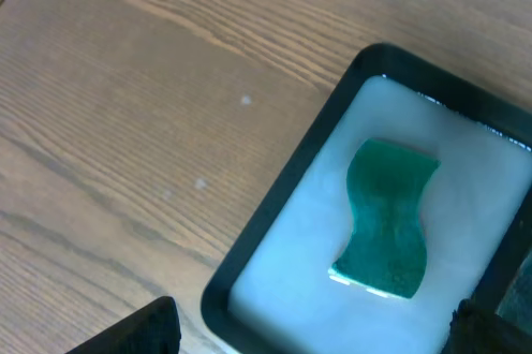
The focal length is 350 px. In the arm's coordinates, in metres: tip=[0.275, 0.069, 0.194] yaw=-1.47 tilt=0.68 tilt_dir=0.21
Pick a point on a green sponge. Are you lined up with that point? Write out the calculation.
Green sponge: at (381, 262)
Going straight down, the gripper lands at: (334, 286)
Gap right in the image ~ 0.036 m
Gap up in the image ~ 0.019 m
Image right, in the arm's axes = (cos(yaw), sin(yaw)) = (cos(-1.47), sin(-1.47)) = (0.101, -0.995)
Image up, in the arm's axes = (-sin(yaw), cos(yaw)) = (0.995, 0.101)
Move = gap right * image right + gap up * image up = 0.036 * (0.101, -0.995) + 0.019 * (0.995, 0.101) = (0.023, -0.034) m
Target = tip + move = (0.275, 0.069) + (0.023, -0.034) = (0.298, 0.035) m
Distance to move = sqrt(0.023**2 + (-0.034)**2) = 0.041 m
Lined up (within 0.02 m)? 0.041 >= 0.02, so no
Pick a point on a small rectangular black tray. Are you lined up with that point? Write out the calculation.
Small rectangular black tray: at (383, 59)
Going straight down, the gripper lands at: (334, 286)
Gap right in the image ~ 0.042 m
Gap up in the image ~ 0.190 m
Image right, in the arm's axes = (cos(yaw), sin(yaw)) = (cos(-1.47), sin(-1.47)) = (0.101, -0.995)
Image up, in the arm's axes = (-sin(yaw), cos(yaw)) = (0.995, 0.101)
Move = gap right * image right + gap up * image up = 0.042 * (0.101, -0.995) + 0.190 * (0.995, 0.101) = (0.193, -0.023) m
Target = tip + move = (0.275, 0.069) + (0.193, -0.023) = (0.468, 0.046) m
Distance to move = sqrt(0.193**2 + (-0.023)**2) = 0.194 m
Lined up (within 0.02 m)? 0.194 >= 0.02, so no
